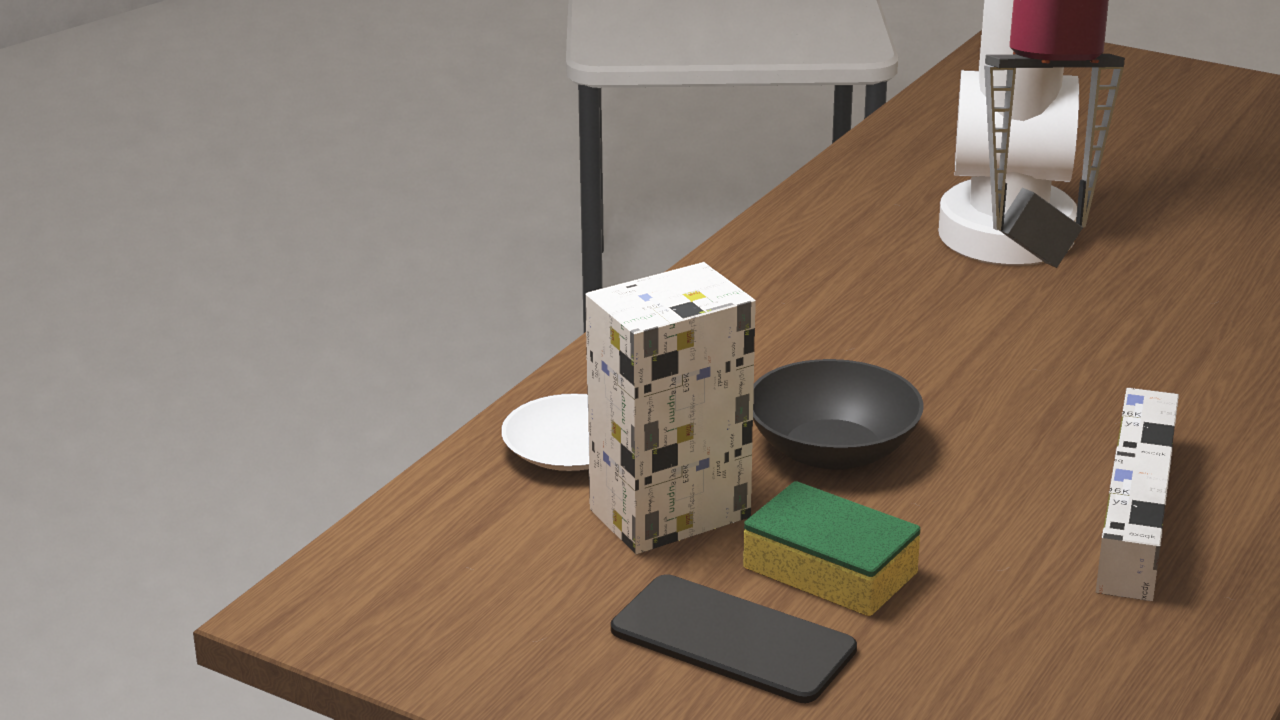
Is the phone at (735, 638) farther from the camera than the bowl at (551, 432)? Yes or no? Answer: No.
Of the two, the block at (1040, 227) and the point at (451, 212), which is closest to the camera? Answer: block at (1040, 227)
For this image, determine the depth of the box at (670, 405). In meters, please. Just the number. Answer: 1.43
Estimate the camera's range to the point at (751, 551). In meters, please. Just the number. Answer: 1.44
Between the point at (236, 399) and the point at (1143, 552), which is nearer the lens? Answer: point at (1143, 552)
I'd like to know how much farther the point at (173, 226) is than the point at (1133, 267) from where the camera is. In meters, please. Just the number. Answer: 1.61
